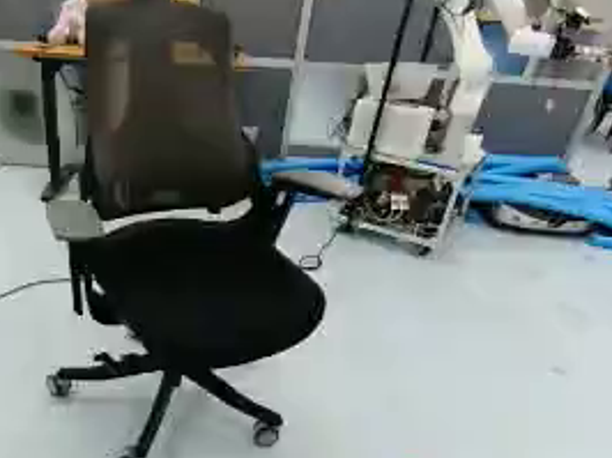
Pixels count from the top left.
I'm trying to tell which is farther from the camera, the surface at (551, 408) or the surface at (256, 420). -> the surface at (551, 408)
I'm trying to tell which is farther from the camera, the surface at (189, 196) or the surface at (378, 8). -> the surface at (378, 8)
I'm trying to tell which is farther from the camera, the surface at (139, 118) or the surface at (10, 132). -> the surface at (10, 132)
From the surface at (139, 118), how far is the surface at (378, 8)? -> 7.9 feet
